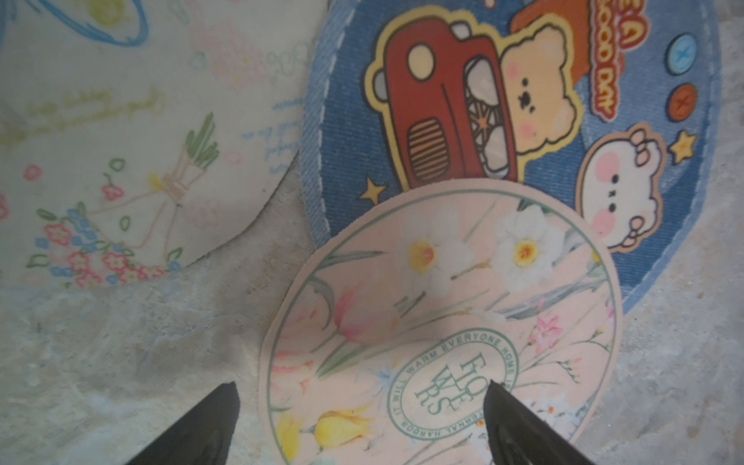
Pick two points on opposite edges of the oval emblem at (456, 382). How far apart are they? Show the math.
Real size ~ 6.8 cm
Edges: (391, 419), (515, 350)
Size in pixels = sqrt((515 - 391)**2 + (419 - 350)**2) = 142 px
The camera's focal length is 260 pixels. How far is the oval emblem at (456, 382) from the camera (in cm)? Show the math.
Distance from the camera = focal length * real size / size in pixels = 260 * 6.8 / 142 = 12.5 cm
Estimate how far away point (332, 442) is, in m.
0.123
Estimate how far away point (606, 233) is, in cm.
11.9
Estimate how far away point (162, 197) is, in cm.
8.9
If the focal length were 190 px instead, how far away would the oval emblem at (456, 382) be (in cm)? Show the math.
Distance from the camera = focal length * real size / size in pixels = 190 * 6.8 / 142 = 9.1 cm
